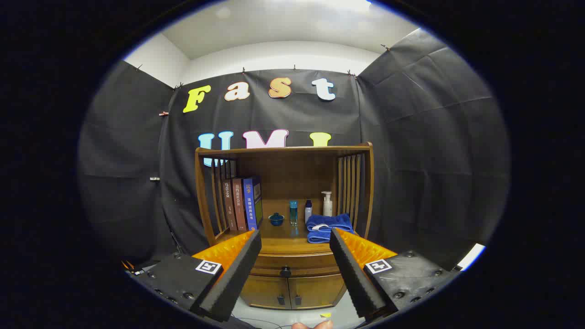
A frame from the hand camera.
I need the depth offset of the spot at (317, 145) relative to the spot at (233, 199), please. (in centimeters) Format: JSON
Answer:
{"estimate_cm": 51.6}
Locate a black cloth wall and estimate the distance from the camera (centimeters). Format: JSON
Answer:
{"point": [412, 137], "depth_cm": 69.4}
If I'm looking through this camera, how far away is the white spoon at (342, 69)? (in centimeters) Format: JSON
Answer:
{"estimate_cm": null}
What's the length of the vector from the spot at (244, 143) to the spot at (250, 106)? (in centimeters) Format: JSON
Answer:
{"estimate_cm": 36.5}
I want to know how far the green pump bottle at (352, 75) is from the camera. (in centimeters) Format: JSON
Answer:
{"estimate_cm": null}
